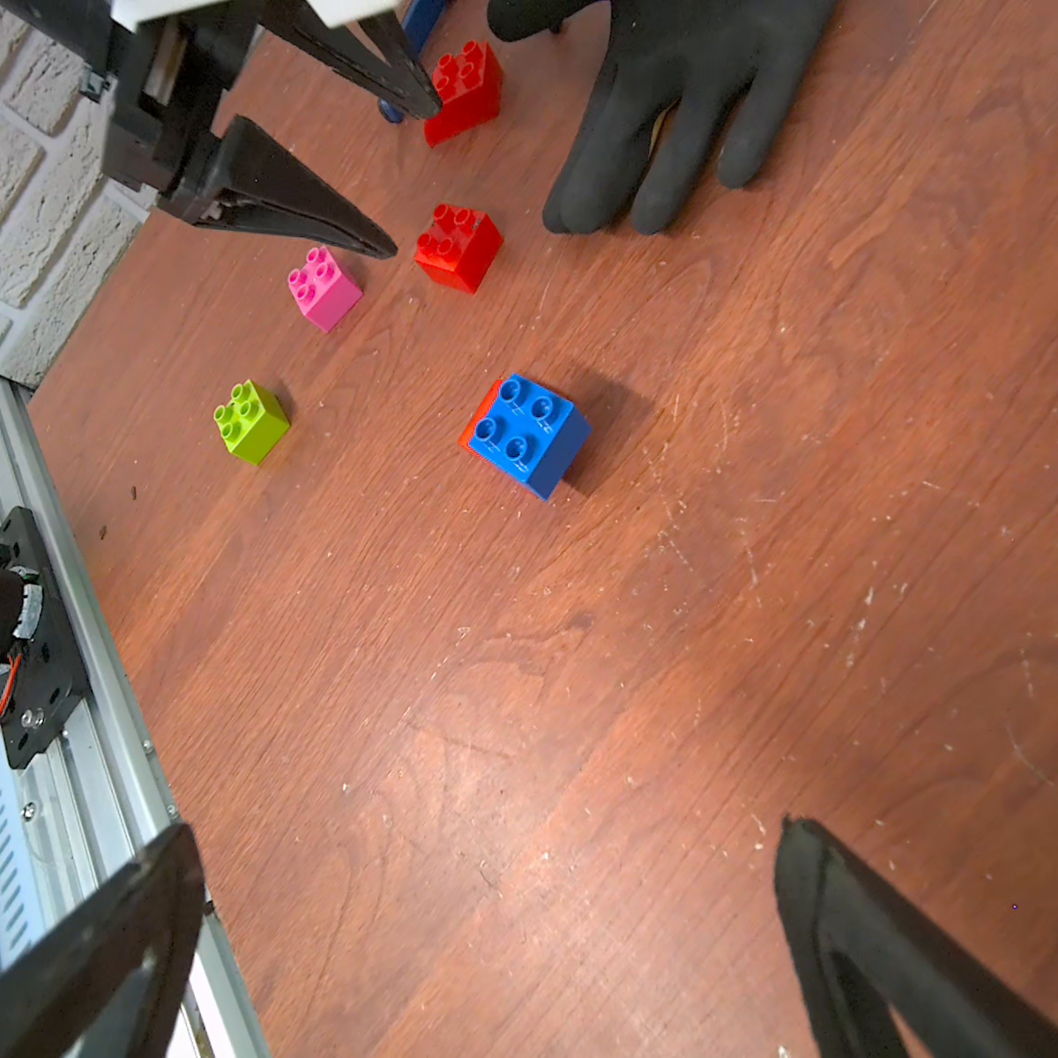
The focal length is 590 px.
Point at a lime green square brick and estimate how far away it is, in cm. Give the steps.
Location: (250, 420)
Edge pixels: (227, 447), (272, 396)
Size in pixels = √((272 − 227)² + (447 − 396)²) = 68 px
True size ≈ 3.7 cm
Depth = focal length × true size / size in pixels = 590 × 3.7 / 68 = 32.1 cm
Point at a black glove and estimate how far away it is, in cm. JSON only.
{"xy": [685, 49], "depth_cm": 24.8}
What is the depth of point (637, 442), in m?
0.230
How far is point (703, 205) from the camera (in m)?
0.244
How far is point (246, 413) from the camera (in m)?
0.327
